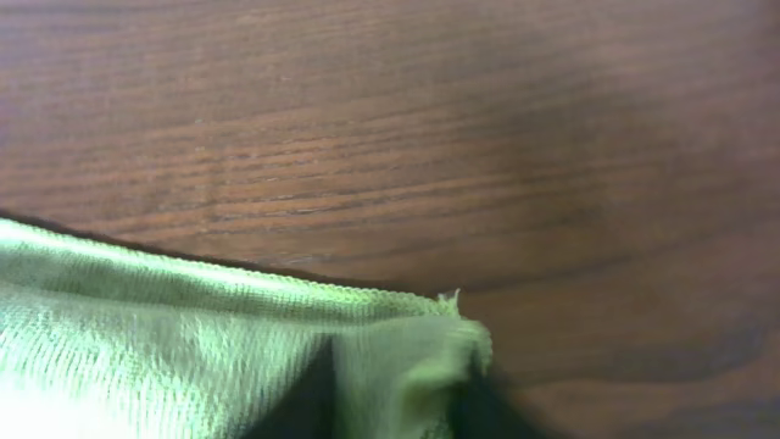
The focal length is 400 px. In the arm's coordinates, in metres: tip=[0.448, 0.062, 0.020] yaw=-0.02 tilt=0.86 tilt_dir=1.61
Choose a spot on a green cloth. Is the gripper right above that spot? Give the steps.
Green cloth: at (159, 345)
Spot straight below the gripper: (389, 367)
Gap right in the image ~ -0.071 m
Gap up in the image ~ 0.007 m
Image right, in the arm's axes = (cos(yaw), sin(yaw)) = (cos(-0.02), sin(-0.02)) = (1.000, -0.020)
Image up, in the arm's axes = (-sin(yaw), cos(yaw)) = (0.020, 1.000)
Move = gap right * image right + gap up * image up = -0.071 * (1.000, -0.020) + 0.007 * (0.020, 1.000) = (-0.071, 0.008) m
New position = tip + move = (0.448, 0.062) + (-0.071, 0.008) = (0.377, 0.070) m
Length of the move = sqrt((-0.071)**2 + 0.008**2) = 0.071 m
Lined up (within 0.02 m)? 0.071 >= 0.02, so no
